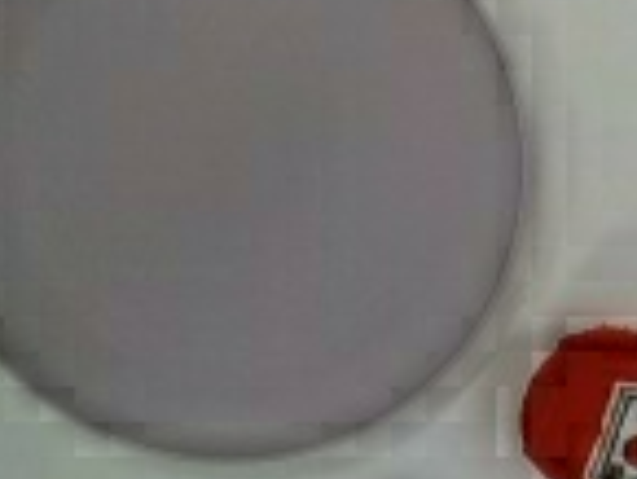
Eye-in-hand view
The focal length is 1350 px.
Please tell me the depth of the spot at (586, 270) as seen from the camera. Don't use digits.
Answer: five hundred thirty-six millimetres
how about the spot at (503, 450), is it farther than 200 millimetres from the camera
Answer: yes
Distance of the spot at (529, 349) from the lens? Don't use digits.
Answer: five hundred forty-three millimetres
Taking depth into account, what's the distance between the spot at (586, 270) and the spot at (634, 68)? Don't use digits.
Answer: eighty-four millimetres
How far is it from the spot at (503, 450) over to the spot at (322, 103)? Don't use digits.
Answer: one hundred fifty-seven millimetres
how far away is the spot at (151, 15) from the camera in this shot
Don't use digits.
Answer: five hundred twenty-seven millimetres
